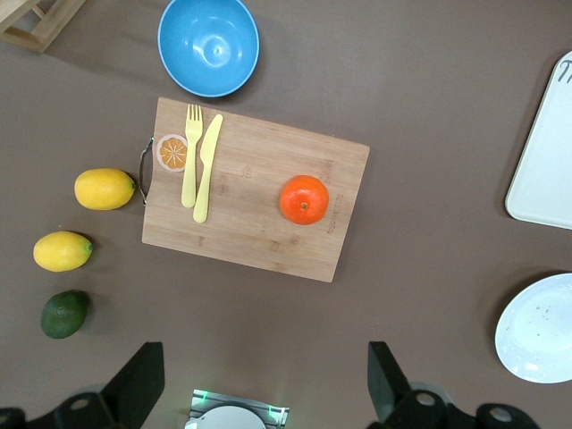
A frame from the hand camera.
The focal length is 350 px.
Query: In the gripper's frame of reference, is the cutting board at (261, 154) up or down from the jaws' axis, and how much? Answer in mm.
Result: The gripper should go 128 mm up.
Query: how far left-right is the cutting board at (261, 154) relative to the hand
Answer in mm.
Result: That's 33 mm left.
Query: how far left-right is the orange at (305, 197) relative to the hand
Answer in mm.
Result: That's 33 mm right.
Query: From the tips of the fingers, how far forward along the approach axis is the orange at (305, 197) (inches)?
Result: 13.3 in more.
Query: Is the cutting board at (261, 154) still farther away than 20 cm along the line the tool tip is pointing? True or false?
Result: true
